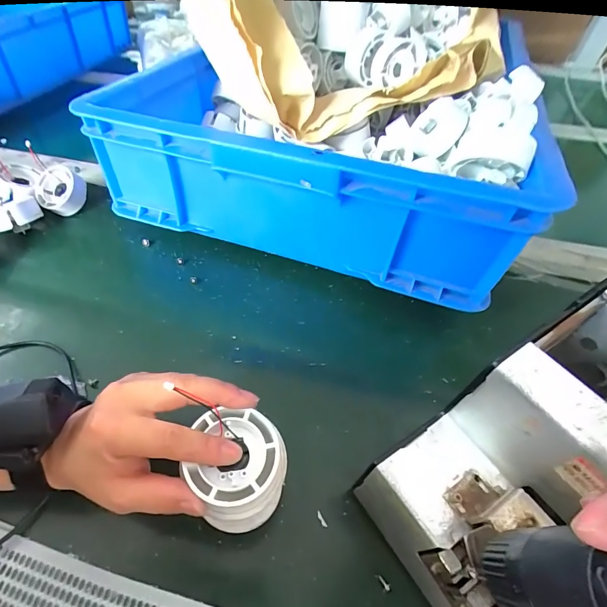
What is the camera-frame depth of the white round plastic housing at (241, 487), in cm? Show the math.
Opposite edges: (232, 408), (232, 533)
Real size across the view ≈ 7.9 cm
Apparent size = 533 − 408 = 125 px
Focal length ≈ 360 px
Depth = focal length × real size / apparent size = 360 × 7.9 / 125 = 22.8 cm
